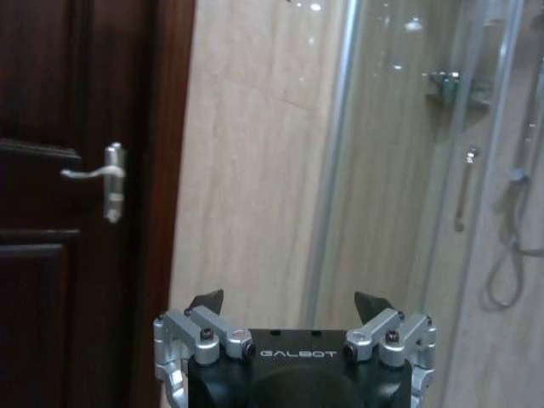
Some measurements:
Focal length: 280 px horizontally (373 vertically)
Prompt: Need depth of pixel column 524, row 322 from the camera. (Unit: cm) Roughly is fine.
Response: 108

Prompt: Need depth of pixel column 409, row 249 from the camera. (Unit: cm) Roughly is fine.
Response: 117

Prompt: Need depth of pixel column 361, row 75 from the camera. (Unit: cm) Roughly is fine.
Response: 91

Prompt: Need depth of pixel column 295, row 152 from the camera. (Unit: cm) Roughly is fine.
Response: 85

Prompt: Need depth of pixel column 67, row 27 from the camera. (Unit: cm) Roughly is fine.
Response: 55

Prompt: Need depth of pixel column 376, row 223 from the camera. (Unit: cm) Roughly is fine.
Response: 108

